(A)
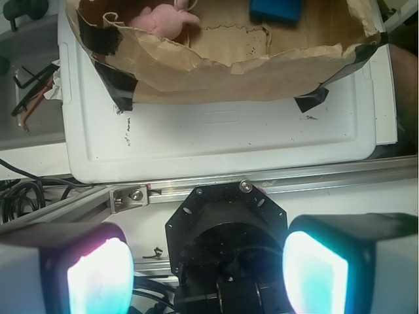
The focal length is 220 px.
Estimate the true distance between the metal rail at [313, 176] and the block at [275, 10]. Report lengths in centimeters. 21.8 centimeters
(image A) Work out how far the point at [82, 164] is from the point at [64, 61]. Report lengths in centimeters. 14.1 centimeters
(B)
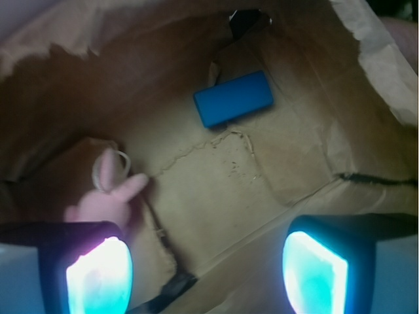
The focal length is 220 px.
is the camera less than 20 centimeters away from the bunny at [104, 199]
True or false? true
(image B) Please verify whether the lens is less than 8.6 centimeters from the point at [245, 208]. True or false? false
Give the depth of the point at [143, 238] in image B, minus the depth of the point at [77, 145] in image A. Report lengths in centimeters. -7.9 centimeters
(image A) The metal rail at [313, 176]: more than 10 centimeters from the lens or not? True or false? true
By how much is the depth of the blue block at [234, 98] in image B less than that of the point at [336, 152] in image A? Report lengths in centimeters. 9.4 centimeters
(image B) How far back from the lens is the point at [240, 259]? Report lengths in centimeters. 19.1 centimeters
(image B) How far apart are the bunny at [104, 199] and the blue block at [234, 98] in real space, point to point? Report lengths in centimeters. 13.3 centimeters
